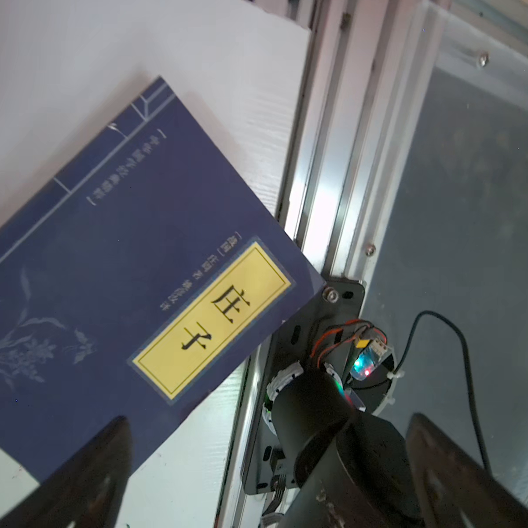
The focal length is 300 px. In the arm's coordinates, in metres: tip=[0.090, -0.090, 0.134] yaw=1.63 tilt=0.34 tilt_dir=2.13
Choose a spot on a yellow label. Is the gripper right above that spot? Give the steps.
Yellow label: pixel (252, 283)
Where the gripper would land: (229, 309)
Error right in the picture ≈ 0.014 m
Error up in the picture ≈ 0.014 m
Picture right, in the arm's axes = (cos(yaw), sin(yaw)) = (cos(1.63), sin(1.63)) = (-0.059, 0.998)
Picture up, in the arm's axes = (-sin(yaw), cos(yaw)) = (-0.998, -0.059)
Move = error right × picture right + error up × picture up = 0.014 × (-0.059, 0.998) + 0.014 × (-0.998, -0.059) = (-0.015, 0.013) m
Target = tip + move = (0.090, -0.090) + (-0.015, 0.013) = (0.075, -0.077) m
Length of the move = √((-0.015)² + 0.013²) = 0.01985 m
Lined up (within 0.02 m)? 0.01985 < 0.02, so yes
